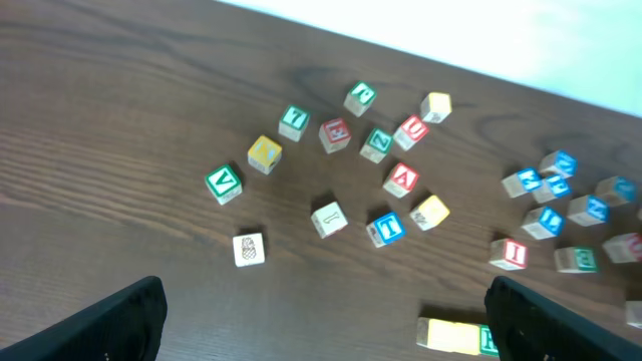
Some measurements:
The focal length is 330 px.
- Checking: how far is the surface at (542, 166) from the surface at (527, 212)?
- 7.9 cm
- Checking: how far is the surface at (311, 216) from the surface at (599, 77)?
- 50.5 cm
- Checking: how far is the surface at (98, 79) from the surface at (308, 300)?
- 38.3 cm
